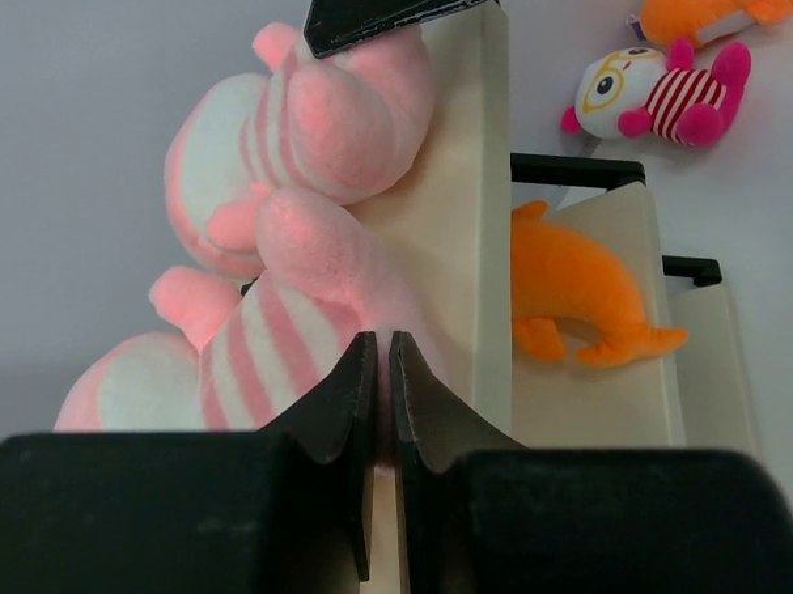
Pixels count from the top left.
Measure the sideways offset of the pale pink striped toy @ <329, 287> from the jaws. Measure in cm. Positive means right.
-1.8
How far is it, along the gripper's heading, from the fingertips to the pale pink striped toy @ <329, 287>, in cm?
2.5
